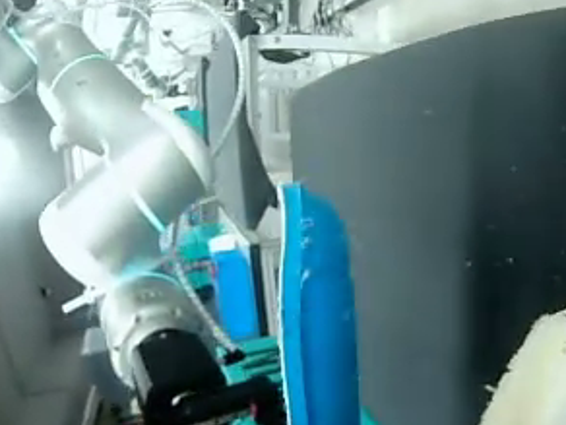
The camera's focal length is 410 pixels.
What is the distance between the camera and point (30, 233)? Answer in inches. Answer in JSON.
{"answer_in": 165.7}
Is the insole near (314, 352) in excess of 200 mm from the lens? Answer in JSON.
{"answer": false}
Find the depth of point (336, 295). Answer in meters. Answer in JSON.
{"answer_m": 0.076}
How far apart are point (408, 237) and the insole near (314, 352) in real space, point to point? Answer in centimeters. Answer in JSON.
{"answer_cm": 28.8}
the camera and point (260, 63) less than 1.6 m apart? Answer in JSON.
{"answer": true}
